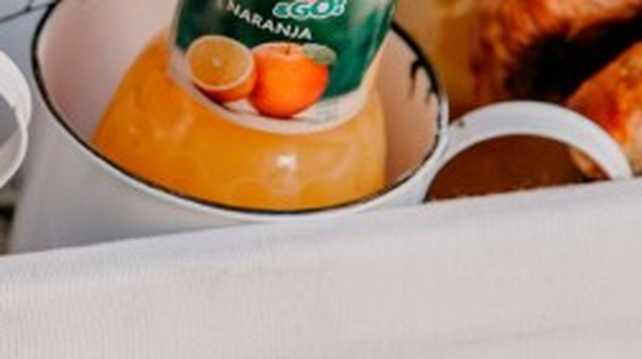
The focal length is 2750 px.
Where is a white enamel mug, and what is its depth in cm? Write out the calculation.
Pixel: (154, 212)
Edges: (36, 120), (617, 146)
Apparent span = √((617 − 36)² + (146 − 120)²) = 582 px
Actual span ≈ 12.9 cm
Depth = focal length × actual span ÷ apparent span = 2750 × 12.9 ÷ 582 = 61.0 cm
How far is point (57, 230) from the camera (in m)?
0.604
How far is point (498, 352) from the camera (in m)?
0.583
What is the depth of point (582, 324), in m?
0.585
